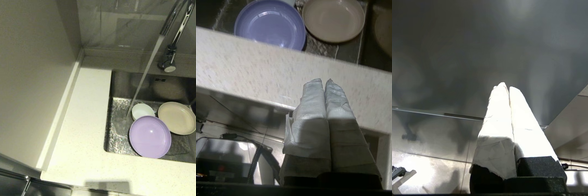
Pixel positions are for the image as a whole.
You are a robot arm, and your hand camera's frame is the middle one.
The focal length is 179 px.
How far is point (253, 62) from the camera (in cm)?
28.2
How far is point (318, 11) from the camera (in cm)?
58.1
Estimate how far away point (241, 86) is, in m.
0.268
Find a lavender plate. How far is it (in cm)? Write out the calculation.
Pixel: (270, 23)
Endpoints: (238, 14), (305, 29)
Span in the image = √((305 − 238)² + (29 − 14)²) = 69 px
Actual span ≈ 18.6 cm
Distance from the camera = focal length × actual span / span in the image = 179 × 18.6 / 69 = 48.3 cm
